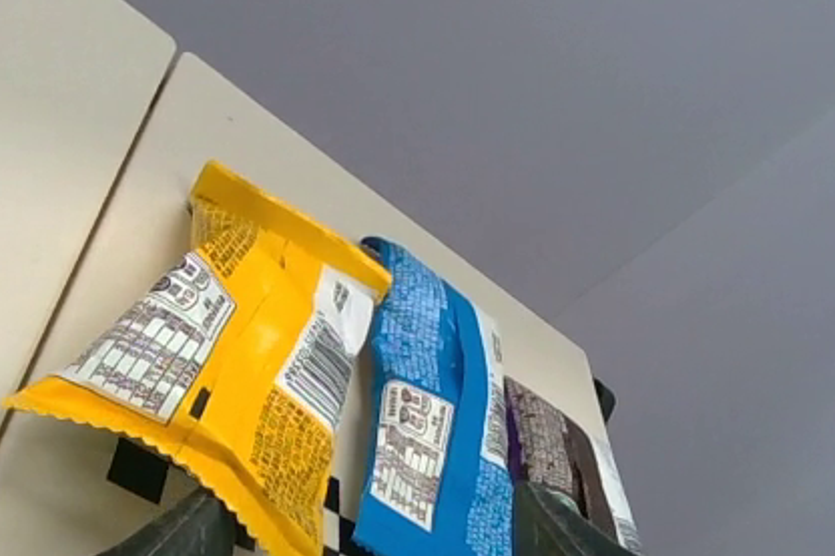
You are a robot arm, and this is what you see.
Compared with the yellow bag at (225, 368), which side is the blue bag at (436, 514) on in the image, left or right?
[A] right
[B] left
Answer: A
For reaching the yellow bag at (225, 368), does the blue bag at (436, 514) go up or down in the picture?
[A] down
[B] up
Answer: B
